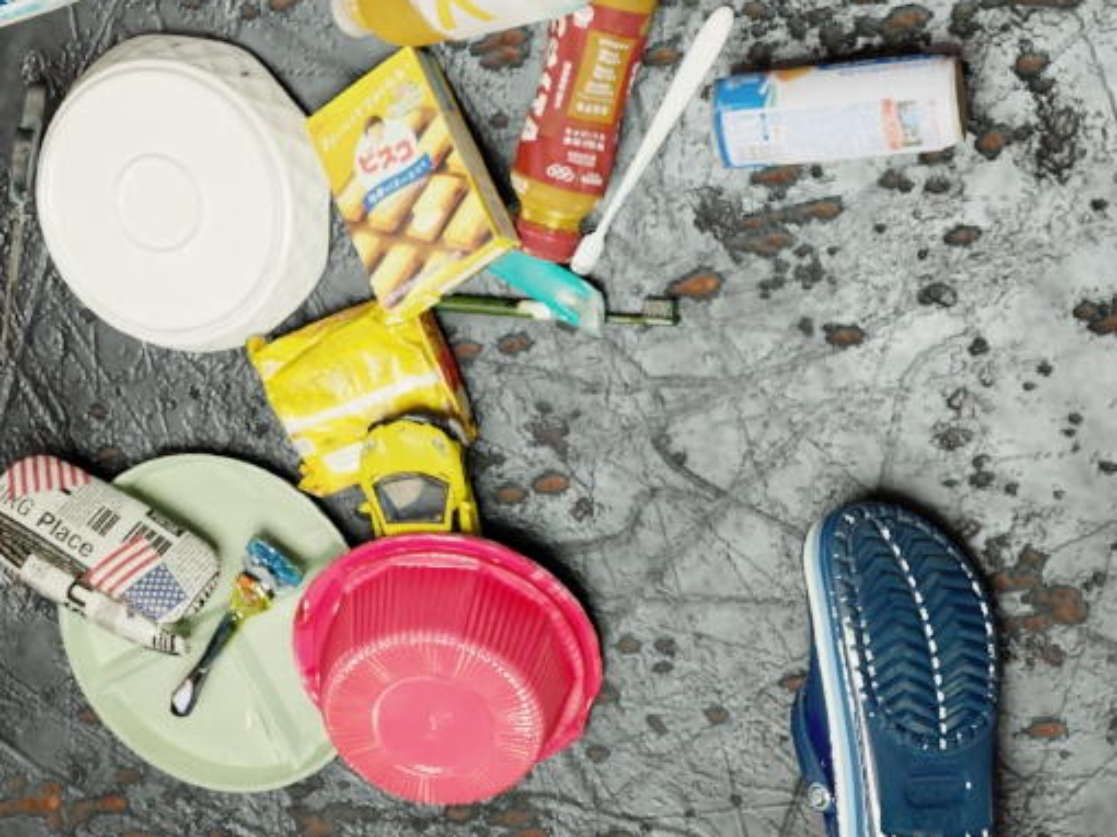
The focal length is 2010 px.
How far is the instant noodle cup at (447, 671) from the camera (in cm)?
121.0
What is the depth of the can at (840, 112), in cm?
111.2
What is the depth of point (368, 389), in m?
1.221
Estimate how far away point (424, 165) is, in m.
1.177
